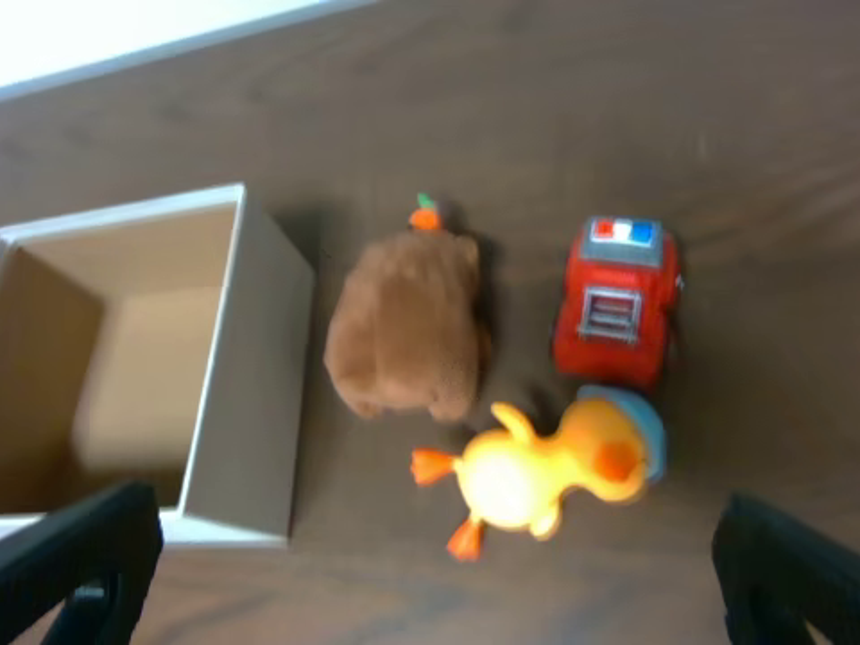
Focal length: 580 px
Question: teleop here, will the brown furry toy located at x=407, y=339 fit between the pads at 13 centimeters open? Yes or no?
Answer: yes

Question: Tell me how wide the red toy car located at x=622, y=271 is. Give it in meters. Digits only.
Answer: 0.056

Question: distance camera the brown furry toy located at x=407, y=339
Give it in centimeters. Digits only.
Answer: 30.0

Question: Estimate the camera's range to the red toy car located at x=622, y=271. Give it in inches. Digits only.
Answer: 11.4

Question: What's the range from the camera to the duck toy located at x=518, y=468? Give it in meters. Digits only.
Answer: 0.282

